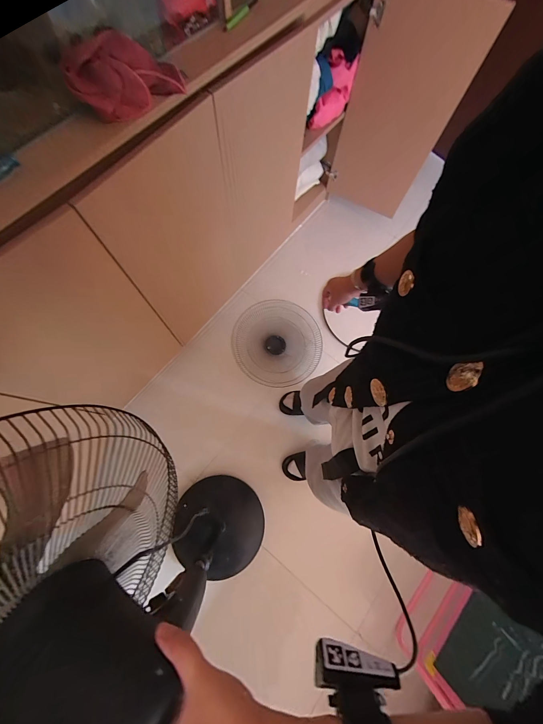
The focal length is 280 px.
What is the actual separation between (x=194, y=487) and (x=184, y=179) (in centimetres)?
113.0

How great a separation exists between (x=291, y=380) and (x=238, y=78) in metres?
1.031

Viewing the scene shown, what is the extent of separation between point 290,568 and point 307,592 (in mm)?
99

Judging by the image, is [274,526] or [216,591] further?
[274,526]

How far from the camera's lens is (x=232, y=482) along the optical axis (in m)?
1.191

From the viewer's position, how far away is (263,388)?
127.4 cm

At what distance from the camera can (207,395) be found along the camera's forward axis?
130.5 cm

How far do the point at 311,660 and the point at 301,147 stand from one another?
2021 mm

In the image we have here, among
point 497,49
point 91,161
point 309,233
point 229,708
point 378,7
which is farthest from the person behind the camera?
point 309,233

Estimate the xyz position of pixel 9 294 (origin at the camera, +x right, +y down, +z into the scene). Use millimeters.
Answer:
(-617, -160, 673)

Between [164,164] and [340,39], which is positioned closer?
[164,164]

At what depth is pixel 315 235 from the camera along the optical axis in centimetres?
165.5

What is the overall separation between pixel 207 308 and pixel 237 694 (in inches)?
68.53

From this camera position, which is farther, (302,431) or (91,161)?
(302,431)

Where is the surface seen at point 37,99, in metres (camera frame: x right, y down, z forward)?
(-0.400, -0.451, 0.479)

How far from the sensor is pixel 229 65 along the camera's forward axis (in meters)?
0.697

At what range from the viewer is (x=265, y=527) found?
1164 millimetres

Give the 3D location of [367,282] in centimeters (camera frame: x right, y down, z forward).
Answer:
(18.8, -15.6, 54.7)

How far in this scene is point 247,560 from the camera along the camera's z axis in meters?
1.105

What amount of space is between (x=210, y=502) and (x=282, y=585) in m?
0.407

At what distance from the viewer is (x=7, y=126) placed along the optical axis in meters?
0.483

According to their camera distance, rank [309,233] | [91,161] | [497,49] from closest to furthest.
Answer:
[91,161] < [497,49] < [309,233]

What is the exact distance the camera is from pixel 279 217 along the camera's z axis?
63.46 inches
